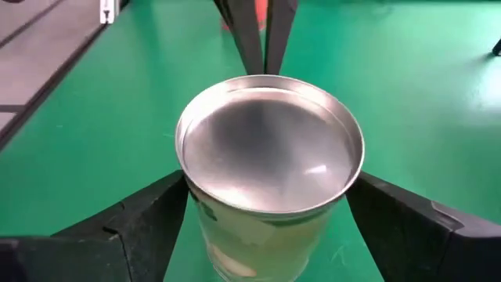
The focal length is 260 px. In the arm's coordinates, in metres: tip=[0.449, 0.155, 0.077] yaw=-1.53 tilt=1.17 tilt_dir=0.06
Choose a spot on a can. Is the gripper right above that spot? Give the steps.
Can: at (266, 234)
Where the gripper would land: (273, 184)
Error right in the image ≈ -0.005 m
Error up in the image ≈ -0.026 m
Image right, in the arm's axes = (cos(yaw), sin(yaw)) = (cos(-1.53), sin(-1.53)) = (0.041, -0.999)
Image up, in the arm's axes = (-sin(yaw), cos(yaw)) = (0.999, 0.041)
Move = error right × image right + error up × image up = -0.005 × (0.041, -0.999) + (-0.026) × (0.999, 0.041) = (-0.026, 0.004) m
Target = tip + move = (0.449, 0.155) + (-0.026, 0.004) = (0.423, 0.159) m
Distance to move = √((-0.026)² + 0.004²) = 0.026 m
Lined up (within 0.02 m)? 0.026 ≥ 0.02, so no
